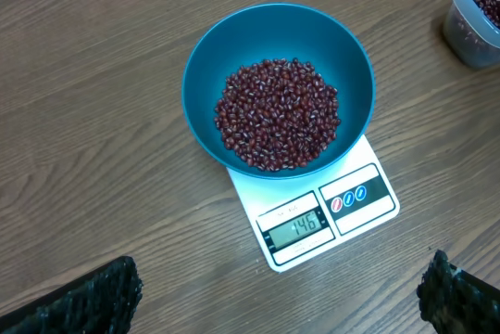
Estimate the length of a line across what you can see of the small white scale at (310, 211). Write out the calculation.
True size ≈ 15.2 cm
Edge pixels: (251, 222), (380, 165)
Apparent size = sqrt((380 - 251)^2 + (222 - 165)^2) = 141 px
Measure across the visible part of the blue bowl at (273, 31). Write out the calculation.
True size ≈ 16.8 cm
Edge pixels: (182, 90), (375, 90)
Apparent size = 375 - 182 = 193 px
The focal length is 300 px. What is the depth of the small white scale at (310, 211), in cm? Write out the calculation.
Distance from the camera = focal length * true size / apparent size = 300 * 15.2 / 141 = 32.3 cm
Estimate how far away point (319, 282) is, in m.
0.32
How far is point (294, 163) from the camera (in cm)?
30.1
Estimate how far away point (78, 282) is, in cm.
7.4
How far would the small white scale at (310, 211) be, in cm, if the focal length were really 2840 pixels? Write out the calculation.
Distance from the camera = focal length * true size / apparent size = 2840 * 15.2 / 141 = 306.2 cm
